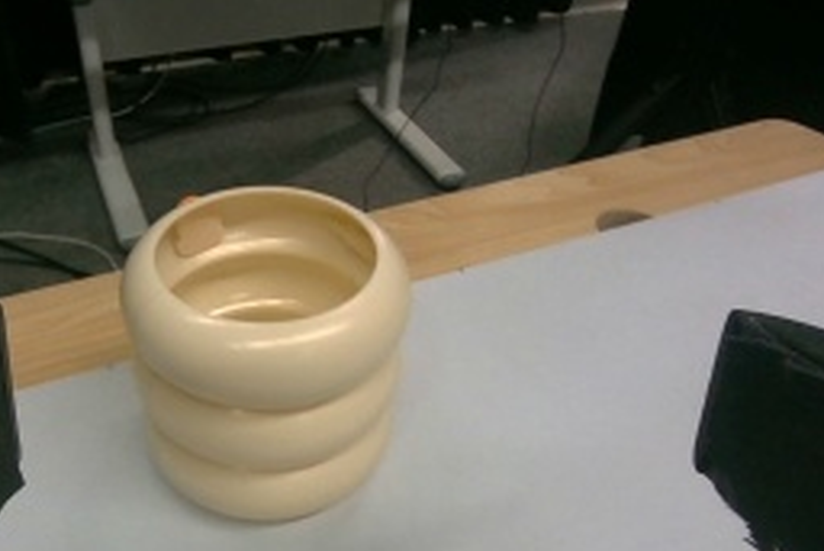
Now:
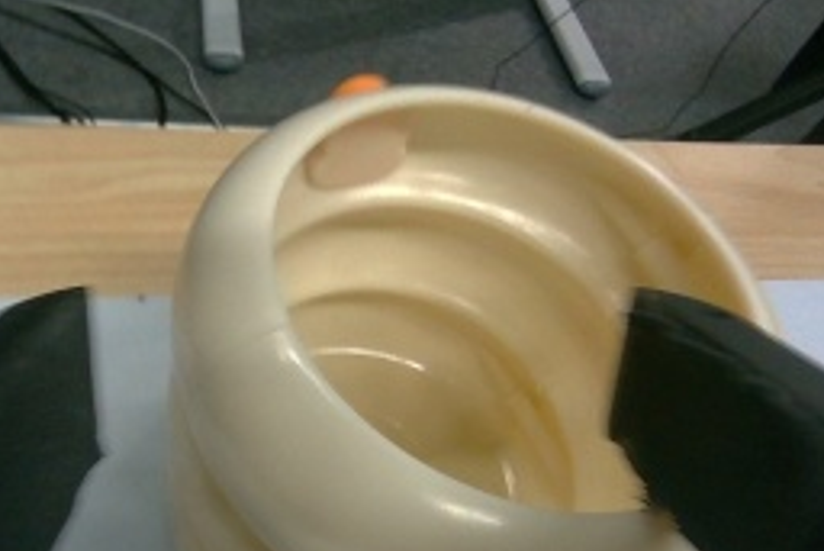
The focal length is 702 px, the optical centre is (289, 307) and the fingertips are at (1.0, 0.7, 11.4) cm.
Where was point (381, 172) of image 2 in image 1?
[215, 241]
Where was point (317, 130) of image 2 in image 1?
[166, 223]
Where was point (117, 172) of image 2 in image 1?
[74, 309]
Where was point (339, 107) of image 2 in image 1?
[176, 211]
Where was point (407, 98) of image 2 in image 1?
[213, 198]
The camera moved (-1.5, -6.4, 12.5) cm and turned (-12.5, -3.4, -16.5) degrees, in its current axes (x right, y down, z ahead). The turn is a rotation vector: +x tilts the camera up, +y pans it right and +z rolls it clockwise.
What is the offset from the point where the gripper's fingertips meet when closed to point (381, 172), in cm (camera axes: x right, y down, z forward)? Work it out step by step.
In image 1: (215, 241)
Lens distortion: small
With the camera's turn undone = (215, 241) rotated by (12.5, 3.4, 16.5) degrees = (299, 70)
Disparity in y = 70 - 172 = -102 px
Pixels from centre = 70 - 307 = -237 px
Depth = (focal length × move down - pixels from centre × move ahead) / disparity = (702 × (-6.4) - (-237) × 12.5) / (-102) = (-4492.8 - (-2962.5)) / (-102) = -1530.3 / (-102) = 15.0 cm
Right of the camera = (x - centre x) × depth / focal length = (381 - 289) × 15.0 / 702 = 2.0 cm
Down from the camera = (y - centre y) × depth / focal length = (172 - 307) × 15.0 / 702 = -2.9 cm
From the fingertips = (right, down, depth) - fingertips = (2.0, -2.9, 15.0) - (1.0, 0.7, 11.4) = (1.0, -3.6, 3.6) cm
Would the fingertips close on that exact spot? no
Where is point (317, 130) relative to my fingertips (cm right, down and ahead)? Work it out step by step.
In image 1: (166, 223)
Lens distortion: small
With the camera's turn undone = (166, 223) rotated by (12.5, 3.4, 16.5) degrees = (255, 36)
Disparity in y = 36 - 130 = -94 px
Pixels from centre = 36 - 307 = -271 px
Depth = (focal length × move down - pixels from centre × move ahead) / disparity = (702 × (-6.4) - (-271) × 12.5) / (-94) = (-4492.8 - (-3387.5)) / (-94) = -1105.3 / (-94) = 11.8 cm
Right of the camera = (x - centre x) × depth / focal length = (317 - 289) × 11.8 / 702 = 0.5 cm
Down from the camera = (y - centre y) × depth / focal length = (130 - 307) × 11.8 / 702 = -3.0 cm
From the fingertips = (right, down, depth) - fingertips = (0.5, -3.0, 11.8) - (1.0, 0.7, 11.4) = (-0.5, -3.7, 0.4) cm
Would the fingertips close on that exact spot? no
